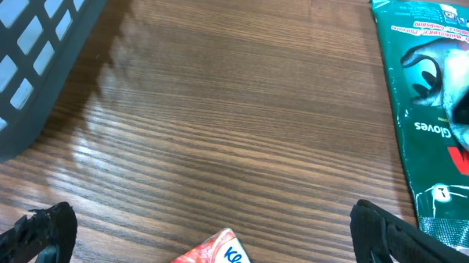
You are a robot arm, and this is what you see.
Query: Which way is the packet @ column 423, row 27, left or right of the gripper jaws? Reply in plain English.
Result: Aligning the TCP with the packet @ column 423, row 27 requires a shift to the right.
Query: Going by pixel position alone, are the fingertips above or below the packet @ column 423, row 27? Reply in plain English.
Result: The fingertips appear below the packet @ column 423, row 27 in the image.
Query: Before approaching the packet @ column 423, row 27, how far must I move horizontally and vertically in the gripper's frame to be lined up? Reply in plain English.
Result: In the gripper's own frame, pointing the fingers straight at the packet @ column 423, row 27 calls for a shift of 9.5 inches to the right and 1.8 inches up.
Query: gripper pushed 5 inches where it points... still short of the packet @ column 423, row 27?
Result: Yes.
